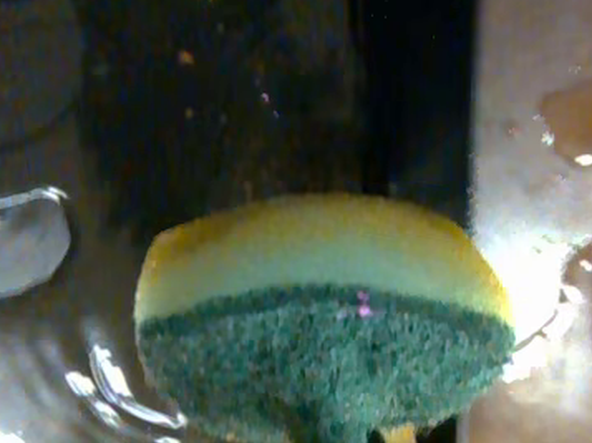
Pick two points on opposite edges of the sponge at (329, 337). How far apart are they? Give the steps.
Real span ≈ 4.1 cm
Edge pixels: (244, 206), (389, 429)
Apparent span = √((389 − 244)² + (429 − 206)²) = 266 px
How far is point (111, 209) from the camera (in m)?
0.119
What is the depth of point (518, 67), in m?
0.126
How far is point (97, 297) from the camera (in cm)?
12.7
